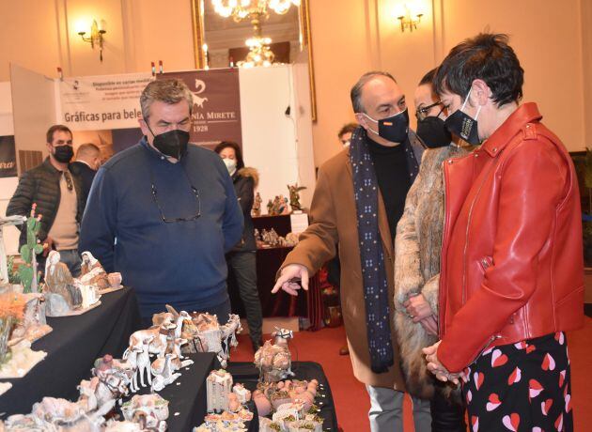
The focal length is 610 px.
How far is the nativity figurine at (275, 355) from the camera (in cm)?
246.7
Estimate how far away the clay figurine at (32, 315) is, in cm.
142.7
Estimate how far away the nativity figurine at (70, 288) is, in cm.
164.6
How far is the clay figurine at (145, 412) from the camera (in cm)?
135.1
